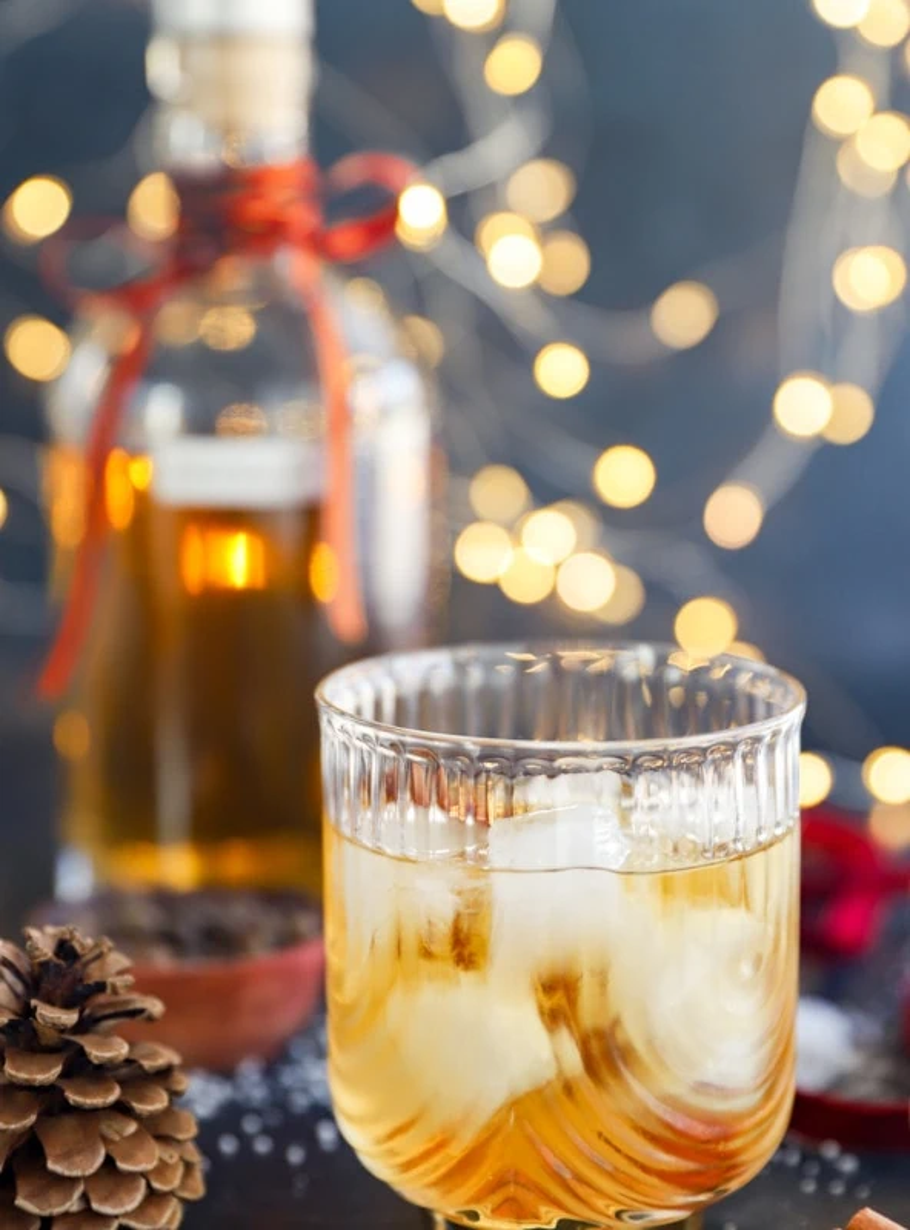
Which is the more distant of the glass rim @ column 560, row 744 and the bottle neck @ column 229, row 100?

the bottle neck

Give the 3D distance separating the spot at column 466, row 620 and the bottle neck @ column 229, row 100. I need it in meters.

roughly 0.199 meters

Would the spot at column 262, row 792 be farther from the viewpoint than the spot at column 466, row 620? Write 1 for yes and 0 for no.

0

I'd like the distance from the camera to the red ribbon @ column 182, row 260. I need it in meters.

roughly 0.627 meters

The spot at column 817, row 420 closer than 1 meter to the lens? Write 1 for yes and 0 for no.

1

